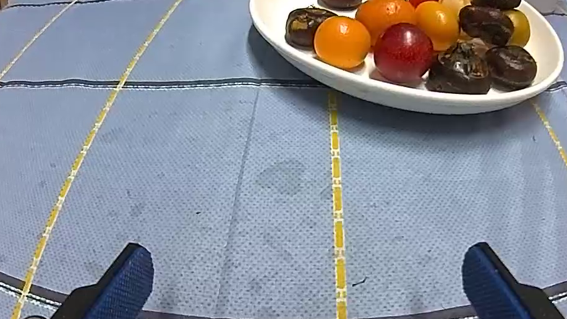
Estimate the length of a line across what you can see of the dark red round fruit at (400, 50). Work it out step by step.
Actual span ≈ 3.6 cm
Edges: (380, 36), (427, 70)
Span in the image = √((427 - 380)² + (70 - 36)²) = 58 px
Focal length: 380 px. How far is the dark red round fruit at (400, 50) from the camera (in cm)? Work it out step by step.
Depth = focal length × actual span / span in the image = 380 × 3.6 / 58 = 23.6 cm
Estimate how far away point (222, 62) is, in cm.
27.9
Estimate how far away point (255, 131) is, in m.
0.23
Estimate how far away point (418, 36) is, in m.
0.23
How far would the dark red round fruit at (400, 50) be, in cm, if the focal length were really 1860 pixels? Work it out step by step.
Depth = focal length × actual span / span in the image = 1860 × 3.6 / 58 = 115.4 cm
